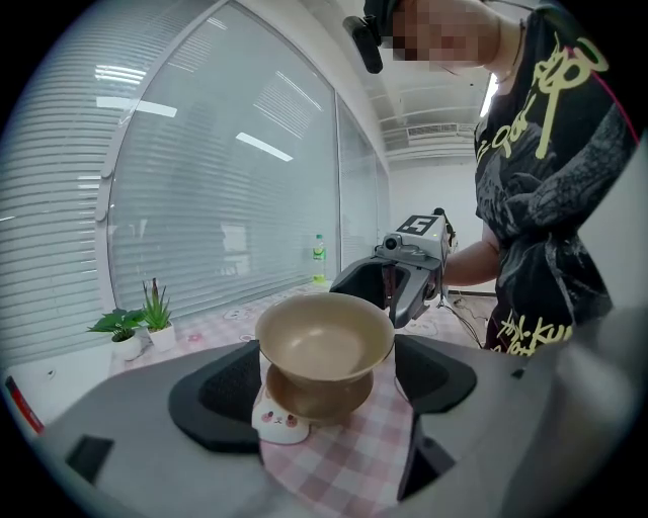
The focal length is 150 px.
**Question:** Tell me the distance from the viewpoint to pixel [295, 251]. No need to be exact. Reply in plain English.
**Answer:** In this image, the depth of pixel [295, 251] is roughly 28 in.

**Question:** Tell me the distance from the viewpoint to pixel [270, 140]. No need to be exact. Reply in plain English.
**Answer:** In this image, the depth of pixel [270, 140] is roughly 21 in.

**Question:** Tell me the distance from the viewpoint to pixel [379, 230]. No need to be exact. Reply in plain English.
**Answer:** In this image, the depth of pixel [379, 230] is roughly 80 in.

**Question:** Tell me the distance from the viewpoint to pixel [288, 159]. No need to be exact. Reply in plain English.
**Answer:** In this image, the depth of pixel [288, 159] is roughly 25 in.

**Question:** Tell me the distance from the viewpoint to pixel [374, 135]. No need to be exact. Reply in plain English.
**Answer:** In this image, the depth of pixel [374, 135] is roughly 73 in.

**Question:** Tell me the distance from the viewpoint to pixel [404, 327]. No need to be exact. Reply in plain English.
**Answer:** In this image, the depth of pixel [404, 327] is roughly 13 in.

